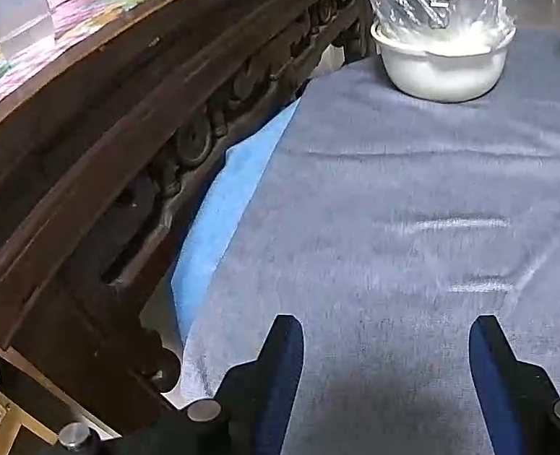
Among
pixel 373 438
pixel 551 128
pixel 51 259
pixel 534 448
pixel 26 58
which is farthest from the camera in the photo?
pixel 551 128

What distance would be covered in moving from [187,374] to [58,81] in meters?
0.23

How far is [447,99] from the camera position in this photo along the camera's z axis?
1.626 ft

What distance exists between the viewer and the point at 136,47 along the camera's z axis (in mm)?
349

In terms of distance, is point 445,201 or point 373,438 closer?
point 373,438

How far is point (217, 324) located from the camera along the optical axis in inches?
13.55

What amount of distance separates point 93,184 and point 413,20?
1.234 feet

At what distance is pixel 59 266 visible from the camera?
308mm

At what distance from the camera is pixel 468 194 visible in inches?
14.96

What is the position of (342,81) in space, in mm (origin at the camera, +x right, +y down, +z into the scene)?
(83, -205, 597)

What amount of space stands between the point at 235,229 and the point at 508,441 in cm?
36.1

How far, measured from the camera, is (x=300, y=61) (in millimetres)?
664

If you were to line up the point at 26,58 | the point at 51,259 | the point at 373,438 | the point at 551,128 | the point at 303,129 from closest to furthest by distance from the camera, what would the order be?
the point at 373,438, the point at 51,259, the point at 26,58, the point at 551,128, the point at 303,129

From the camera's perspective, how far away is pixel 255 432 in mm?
77

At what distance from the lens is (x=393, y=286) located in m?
0.33

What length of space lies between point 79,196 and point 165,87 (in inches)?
5.48

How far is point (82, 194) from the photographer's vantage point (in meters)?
0.32

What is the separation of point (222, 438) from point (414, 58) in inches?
19.26

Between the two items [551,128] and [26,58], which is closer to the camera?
[26,58]

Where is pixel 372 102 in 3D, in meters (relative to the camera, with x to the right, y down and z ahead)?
(0.114, -0.158, 0.538)

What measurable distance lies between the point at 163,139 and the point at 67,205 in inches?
4.97

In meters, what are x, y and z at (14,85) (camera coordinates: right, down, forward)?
(-0.225, -0.109, 0.303)
